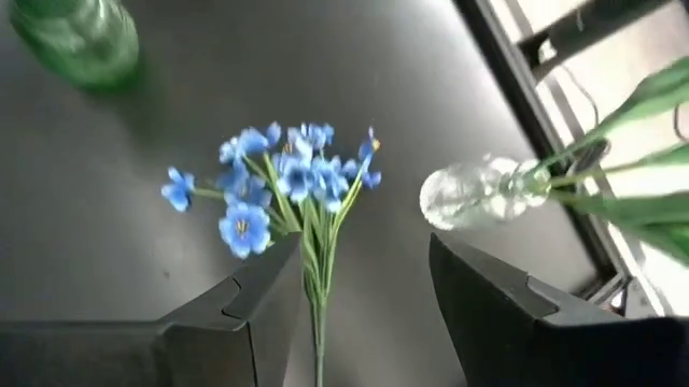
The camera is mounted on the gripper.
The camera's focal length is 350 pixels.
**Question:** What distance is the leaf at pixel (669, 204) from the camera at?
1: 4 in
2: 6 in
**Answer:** 2

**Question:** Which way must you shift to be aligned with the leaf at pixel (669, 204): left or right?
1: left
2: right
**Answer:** 2

